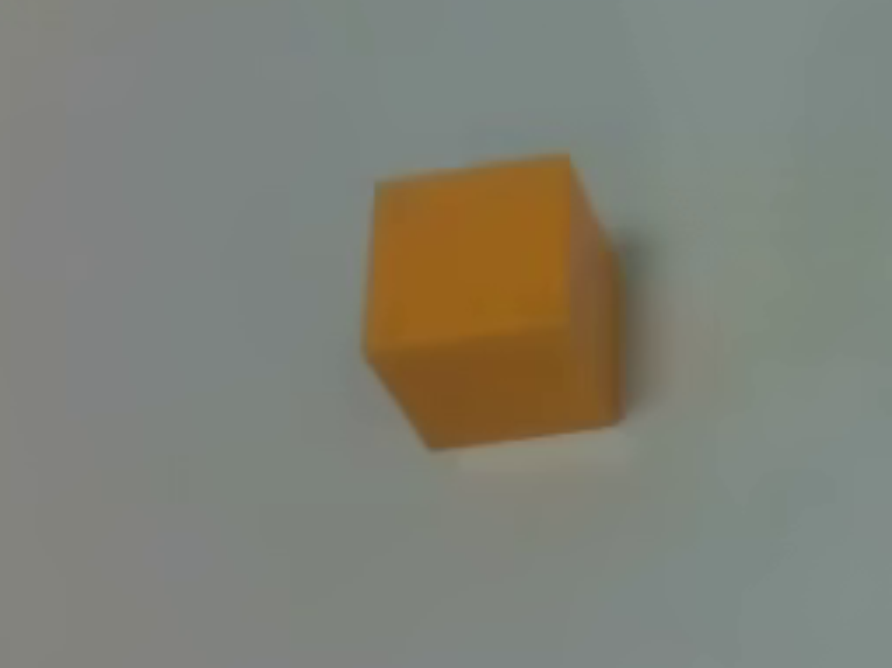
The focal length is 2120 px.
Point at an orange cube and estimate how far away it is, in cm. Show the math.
Location: (494, 278)
Edge pixels: (474, 170), (507, 437)
Size in the image = sqrt((507 - 474)^2 + (437 - 170)^2) = 269 px
Real size: about 4.7 cm
Depth = focal length * real size / size in the image = 2120 * 4.7 / 269 = 37.0 cm
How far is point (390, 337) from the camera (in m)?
0.347
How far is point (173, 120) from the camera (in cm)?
43.1
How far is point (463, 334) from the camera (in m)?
0.344
